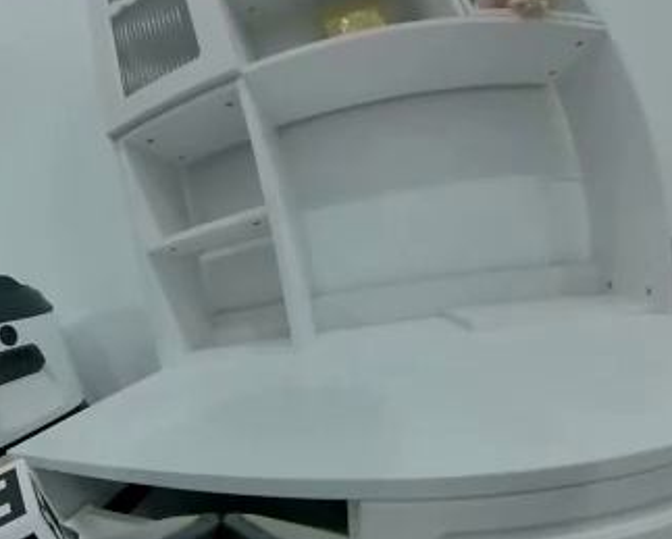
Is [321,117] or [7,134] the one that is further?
[7,134]

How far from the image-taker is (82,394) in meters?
0.626

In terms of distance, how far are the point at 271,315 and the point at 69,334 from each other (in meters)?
0.745

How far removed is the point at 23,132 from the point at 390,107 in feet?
3.984

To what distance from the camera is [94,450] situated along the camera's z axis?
0.201 metres

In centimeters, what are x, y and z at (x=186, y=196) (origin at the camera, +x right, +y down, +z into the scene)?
(-35.4, -19.8, 74.3)

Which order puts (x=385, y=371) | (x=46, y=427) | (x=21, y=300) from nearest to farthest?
(x=385, y=371), (x=46, y=427), (x=21, y=300)

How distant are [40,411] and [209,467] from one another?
673 millimetres

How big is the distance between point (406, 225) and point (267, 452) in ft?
1.950

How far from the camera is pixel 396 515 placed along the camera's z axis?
0.160 meters

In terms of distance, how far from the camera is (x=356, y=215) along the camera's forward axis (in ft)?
2.372

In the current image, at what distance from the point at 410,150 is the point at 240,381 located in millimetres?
591

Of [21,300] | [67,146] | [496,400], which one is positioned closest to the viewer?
[496,400]

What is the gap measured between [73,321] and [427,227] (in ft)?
3.489

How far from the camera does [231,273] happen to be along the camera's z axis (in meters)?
0.732

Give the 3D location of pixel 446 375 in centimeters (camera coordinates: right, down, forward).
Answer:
(12.2, 10.5, 33.5)

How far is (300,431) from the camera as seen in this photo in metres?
0.232

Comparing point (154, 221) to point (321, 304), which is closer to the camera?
point (154, 221)

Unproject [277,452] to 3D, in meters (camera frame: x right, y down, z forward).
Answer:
(-0.035, 0.130, 0.199)

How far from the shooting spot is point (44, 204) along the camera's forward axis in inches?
31.58

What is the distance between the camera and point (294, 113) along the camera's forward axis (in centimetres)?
69.0

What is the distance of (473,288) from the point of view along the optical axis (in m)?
0.703

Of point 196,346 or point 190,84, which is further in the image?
point 196,346
